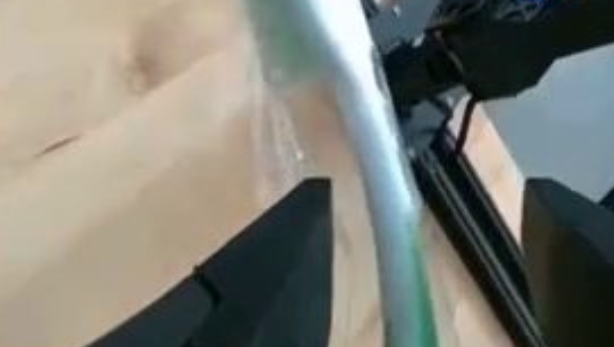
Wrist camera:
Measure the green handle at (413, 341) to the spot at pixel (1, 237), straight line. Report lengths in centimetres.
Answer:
My estimate is 33.9 cm.
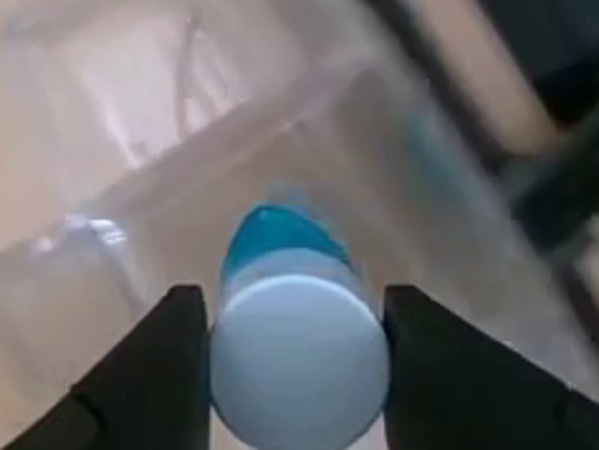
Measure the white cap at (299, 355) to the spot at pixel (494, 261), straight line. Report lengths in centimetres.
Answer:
My estimate is 10.9 cm.
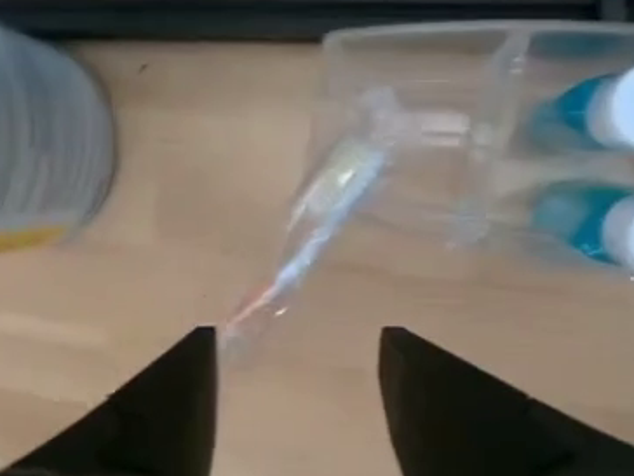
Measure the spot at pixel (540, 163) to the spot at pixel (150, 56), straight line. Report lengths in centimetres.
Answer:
My estimate is 18.2 cm.
